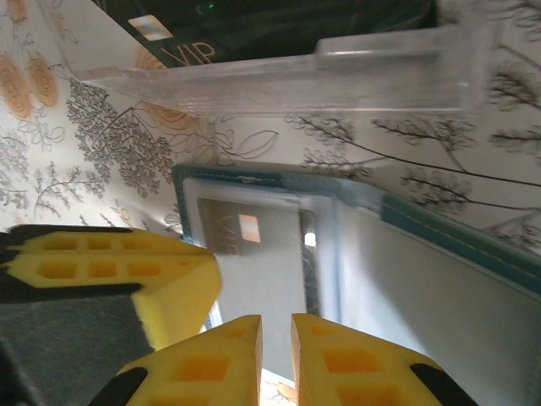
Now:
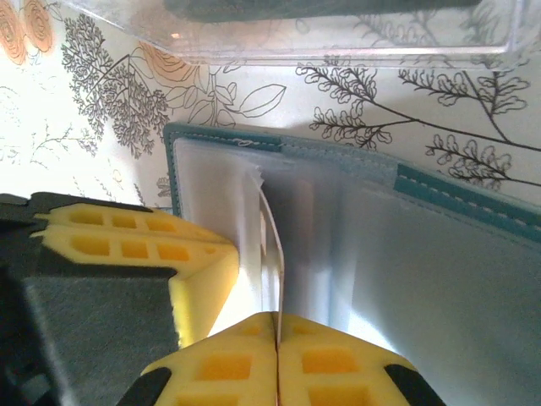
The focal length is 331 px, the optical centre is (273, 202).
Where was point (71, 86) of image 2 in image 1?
[76, 135]
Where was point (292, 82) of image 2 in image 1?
[283, 128]
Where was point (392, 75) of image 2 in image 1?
[367, 121]
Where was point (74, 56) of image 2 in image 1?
[79, 109]
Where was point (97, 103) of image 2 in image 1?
[103, 150]
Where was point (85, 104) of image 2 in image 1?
[91, 151]
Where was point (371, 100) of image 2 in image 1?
[351, 141]
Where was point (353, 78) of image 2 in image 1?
[334, 124]
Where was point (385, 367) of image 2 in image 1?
on the gripper
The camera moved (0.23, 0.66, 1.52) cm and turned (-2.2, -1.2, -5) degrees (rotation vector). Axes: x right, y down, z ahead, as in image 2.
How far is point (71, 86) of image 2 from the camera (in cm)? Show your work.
In image 1: (76, 135)
Lens distortion: small
With the camera's turn undone = (76, 135) rotated by (2.2, 1.2, 5) degrees = (91, 106)
Disparity in x = 91 - 71 = 20 px
Pixels from centre = 91 - 273 = -182 px
Depth = (focal length * move right - pixels from centre * move ahead) / disparity = (331 * 0.23 - (-182) * 1.52) / 20 = (76.13 - (-276.64)) / 20 = 352.77 / 20 = 17.6 cm
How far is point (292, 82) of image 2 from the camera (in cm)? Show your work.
In image 1: (283, 128)
Lens distortion: small
With the camera's turn undone = (283, 128) rotated by (2.2, 1.2, 5) degrees = (297, 116)
Disparity in y = 116 - 82 = 34 px
Pixels from centre = 116 - 202 = -86 px
Depth = (focal length * move down - pixels from centre * move ahead) / disparity = (331 * 0.66 - (-86) * 1.52) / 34 = (218.46 - (-130.72)) / 34 = 349.18 / 34 = 10.3 cm
